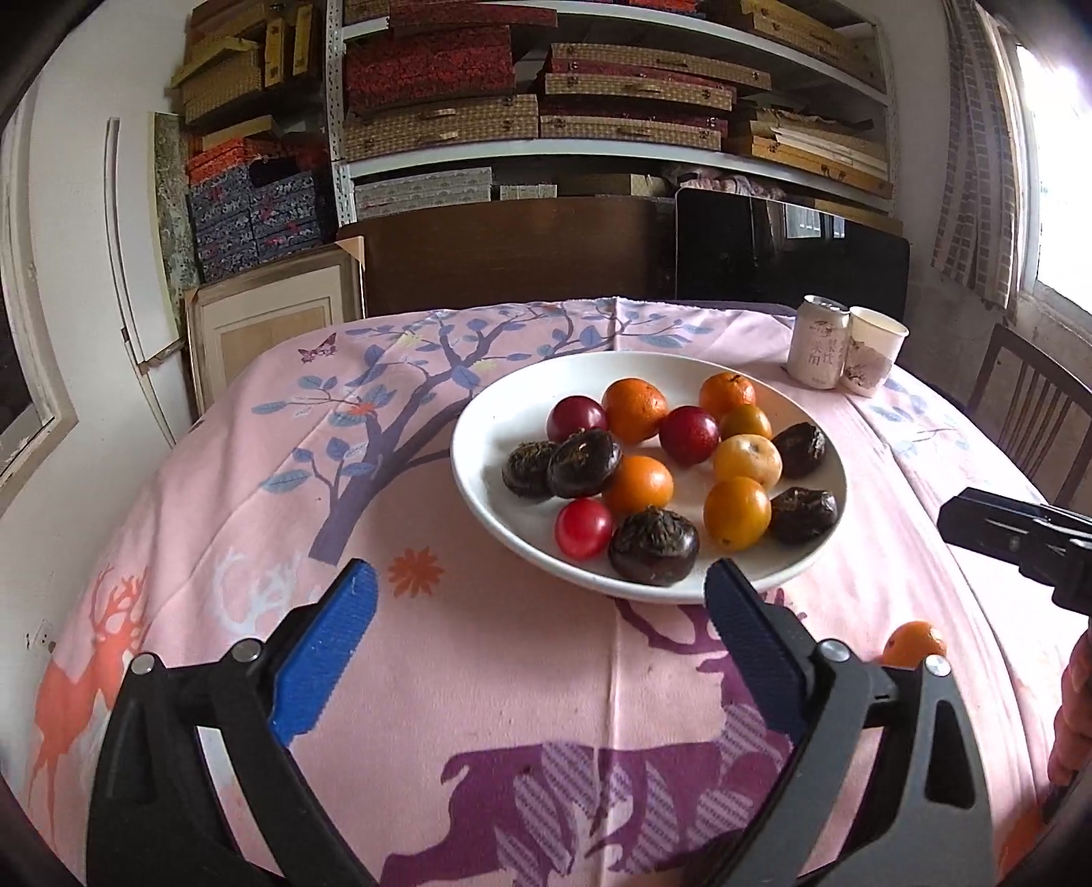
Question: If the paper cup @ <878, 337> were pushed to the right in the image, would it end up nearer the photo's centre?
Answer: no

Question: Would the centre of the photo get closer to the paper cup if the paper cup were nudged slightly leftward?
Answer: yes

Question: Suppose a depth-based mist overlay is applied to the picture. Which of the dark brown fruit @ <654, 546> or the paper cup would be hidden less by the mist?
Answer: the dark brown fruit

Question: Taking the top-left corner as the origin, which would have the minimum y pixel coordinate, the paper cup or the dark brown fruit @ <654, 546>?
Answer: the paper cup

